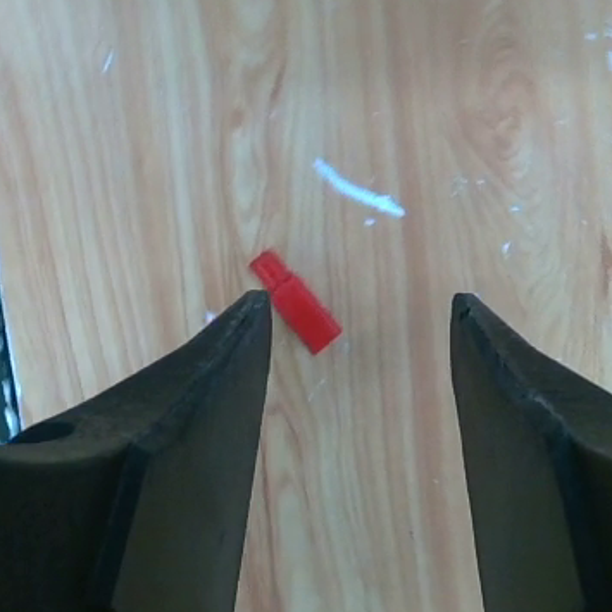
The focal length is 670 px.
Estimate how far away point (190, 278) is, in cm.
20.6
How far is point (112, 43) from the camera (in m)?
0.20
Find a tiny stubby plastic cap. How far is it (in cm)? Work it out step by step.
Position in the image: (297, 302)
Edges: (256, 259), (330, 343)
Span in the image = sqrt((330 - 256)^2 + (343 - 259)^2) = 112 px
Actual span ≈ 3.4 cm
Distance = focal length * actual span / span in the image = 670 * 3.4 / 112 = 20.3 cm
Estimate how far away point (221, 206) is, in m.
0.21
